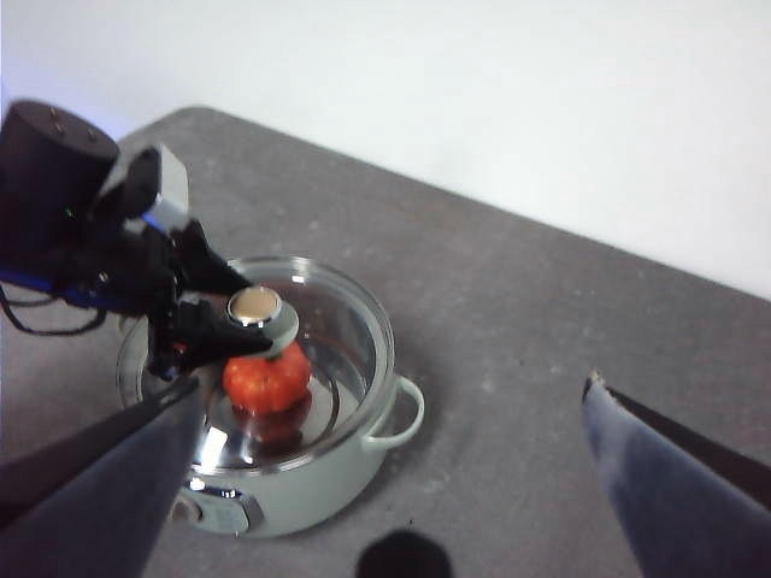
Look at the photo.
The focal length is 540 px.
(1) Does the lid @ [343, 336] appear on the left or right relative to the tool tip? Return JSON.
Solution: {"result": "left"}
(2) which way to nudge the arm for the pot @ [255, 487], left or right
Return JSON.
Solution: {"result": "left"}
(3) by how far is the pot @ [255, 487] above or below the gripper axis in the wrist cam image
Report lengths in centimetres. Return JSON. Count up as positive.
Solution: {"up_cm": -21.7}
